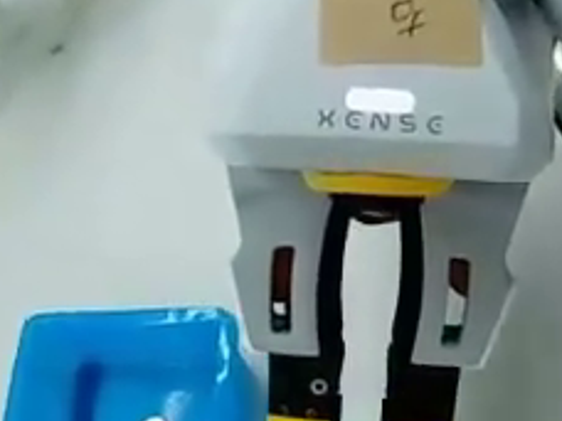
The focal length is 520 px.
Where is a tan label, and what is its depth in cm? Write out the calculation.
Position in the image: (378, 18)
Opposite edges: (321, 20), (479, 20)
Size in the image = 479 - 321 = 158 px
Physical size ≈ 2.5 cm
Distance = focal length * physical size / size in the image = 520 * 2.5 / 158 = 8.2 cm
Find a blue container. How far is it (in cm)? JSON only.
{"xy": [136, 404], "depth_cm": 25.3}
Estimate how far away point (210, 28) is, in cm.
49.7
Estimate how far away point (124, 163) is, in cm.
37.9
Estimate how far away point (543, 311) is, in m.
0.278
